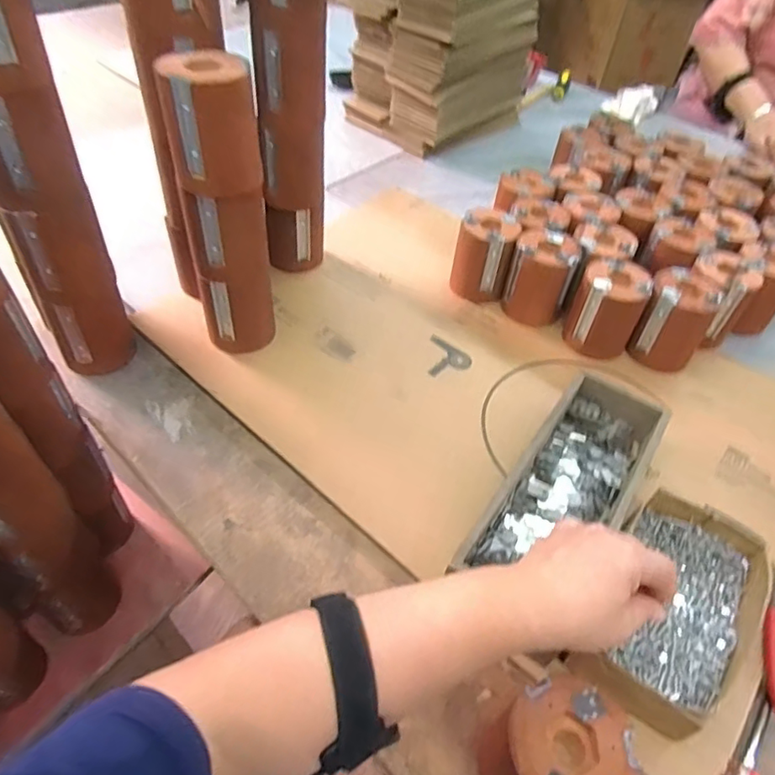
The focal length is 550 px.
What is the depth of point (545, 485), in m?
0.492
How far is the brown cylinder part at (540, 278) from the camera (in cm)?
71.4
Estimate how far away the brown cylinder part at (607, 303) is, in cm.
68.1
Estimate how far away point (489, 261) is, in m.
0.710
